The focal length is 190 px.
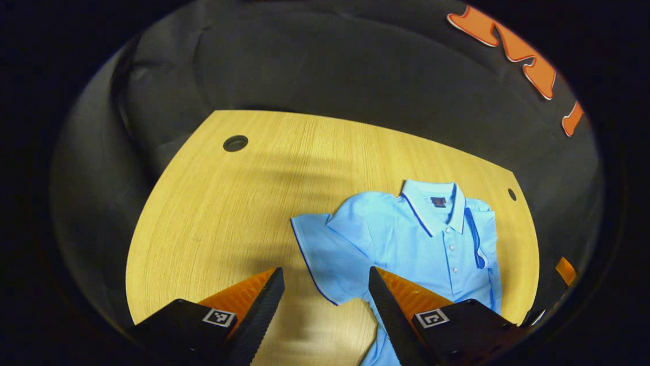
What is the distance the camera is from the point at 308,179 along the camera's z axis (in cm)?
31.3

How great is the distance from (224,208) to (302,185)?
0.136 m

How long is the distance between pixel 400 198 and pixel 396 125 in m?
0.228

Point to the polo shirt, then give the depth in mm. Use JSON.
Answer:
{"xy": [418, 242], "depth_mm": 258}

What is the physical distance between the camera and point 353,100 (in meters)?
0.371

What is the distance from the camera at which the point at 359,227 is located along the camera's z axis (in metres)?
0.263

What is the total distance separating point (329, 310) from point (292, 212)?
17.1 cm

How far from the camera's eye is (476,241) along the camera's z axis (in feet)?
0.866

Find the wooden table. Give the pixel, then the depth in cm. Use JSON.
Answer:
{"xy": [234, 213], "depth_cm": 25.5}

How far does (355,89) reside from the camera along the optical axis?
34.1 cm

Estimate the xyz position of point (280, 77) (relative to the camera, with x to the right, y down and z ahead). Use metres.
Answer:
(-0.095, -0.259, 0.326)

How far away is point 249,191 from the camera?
283 mm

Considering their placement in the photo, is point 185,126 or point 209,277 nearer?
point 209,277

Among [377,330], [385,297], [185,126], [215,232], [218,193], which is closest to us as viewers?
[385,297]

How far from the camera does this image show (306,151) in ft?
1.165

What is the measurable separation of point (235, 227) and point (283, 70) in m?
0.350

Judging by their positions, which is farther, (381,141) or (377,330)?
(381,141)

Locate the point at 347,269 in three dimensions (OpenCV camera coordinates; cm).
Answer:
(3.1, 13.3, 22.3)

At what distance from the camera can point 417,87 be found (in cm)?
30.2
